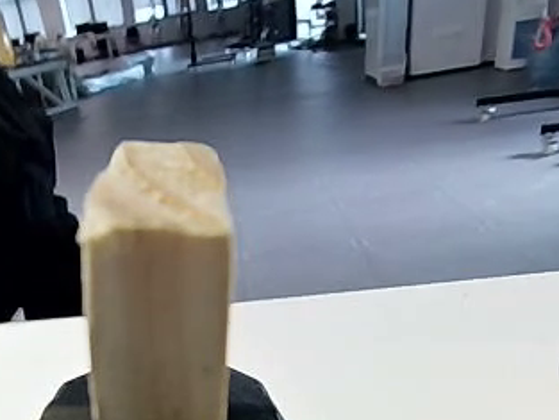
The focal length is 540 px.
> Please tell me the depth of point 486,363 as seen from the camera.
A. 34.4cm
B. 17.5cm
A
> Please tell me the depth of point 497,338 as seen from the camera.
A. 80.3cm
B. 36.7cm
B
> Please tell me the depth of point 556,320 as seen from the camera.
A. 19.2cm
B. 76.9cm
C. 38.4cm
C
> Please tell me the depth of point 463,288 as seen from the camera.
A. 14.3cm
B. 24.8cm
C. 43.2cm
C
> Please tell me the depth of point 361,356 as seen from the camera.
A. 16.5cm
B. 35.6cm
B
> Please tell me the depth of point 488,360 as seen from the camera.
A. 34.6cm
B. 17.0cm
A
